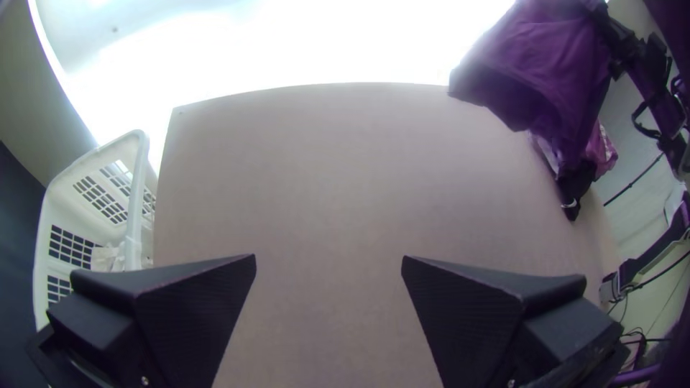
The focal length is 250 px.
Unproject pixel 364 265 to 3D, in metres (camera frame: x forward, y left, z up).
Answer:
(0.312, -0.048, -0.087)

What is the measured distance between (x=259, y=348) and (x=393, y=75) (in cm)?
66.4

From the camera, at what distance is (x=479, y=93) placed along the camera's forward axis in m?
0.24

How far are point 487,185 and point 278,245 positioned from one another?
1.272 feet

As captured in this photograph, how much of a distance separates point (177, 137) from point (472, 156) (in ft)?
1.85

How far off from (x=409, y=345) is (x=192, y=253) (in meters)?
0.31

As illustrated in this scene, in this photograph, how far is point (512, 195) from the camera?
398 millimetres

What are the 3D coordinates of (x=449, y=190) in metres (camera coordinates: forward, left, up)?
(0.383, -0.206, 0.014)

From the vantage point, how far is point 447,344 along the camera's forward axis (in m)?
0.07

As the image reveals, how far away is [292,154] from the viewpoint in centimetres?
38.4

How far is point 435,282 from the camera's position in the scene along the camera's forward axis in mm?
79

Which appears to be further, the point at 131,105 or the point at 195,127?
the point at 131,105

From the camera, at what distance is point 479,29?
0.52 meters

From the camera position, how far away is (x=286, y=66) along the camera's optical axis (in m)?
0.57

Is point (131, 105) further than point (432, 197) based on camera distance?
Yes

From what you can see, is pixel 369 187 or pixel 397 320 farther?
pixel 369 187

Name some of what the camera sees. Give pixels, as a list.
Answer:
- shirt (539,72)

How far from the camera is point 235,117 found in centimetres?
41.4
